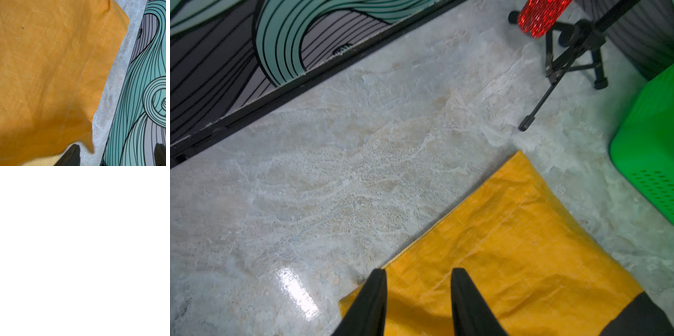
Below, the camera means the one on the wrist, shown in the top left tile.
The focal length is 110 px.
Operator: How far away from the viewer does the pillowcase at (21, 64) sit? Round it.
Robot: Roughly 15 cm
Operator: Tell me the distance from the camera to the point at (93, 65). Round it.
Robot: Roughly 20 cm
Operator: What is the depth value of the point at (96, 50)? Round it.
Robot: Roughly 20 cm
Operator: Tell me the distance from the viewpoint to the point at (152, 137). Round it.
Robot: Roughly 24 cm
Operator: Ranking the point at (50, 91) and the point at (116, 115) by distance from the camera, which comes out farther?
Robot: The point at (116, 115)
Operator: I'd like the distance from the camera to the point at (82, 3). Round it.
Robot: Roughly 17 cm
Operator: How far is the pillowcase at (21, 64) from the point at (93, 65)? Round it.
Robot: Roughly 10 cm
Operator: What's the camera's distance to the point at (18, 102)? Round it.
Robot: Roughly 16 cm
